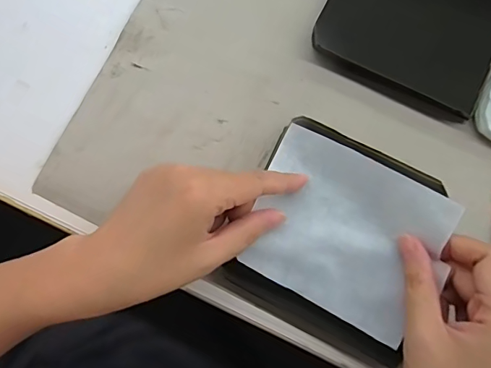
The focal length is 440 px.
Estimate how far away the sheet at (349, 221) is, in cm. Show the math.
Edges: (269, 198), (442, 286)
True size ≈ 12.9 cm
Apparent size = √((442 − 269)² + (286 − 198)²) = 194 px
Distance from the camera = focal length × true size / apparent size = 440 × 12.9 / 194 = 29.3 cm
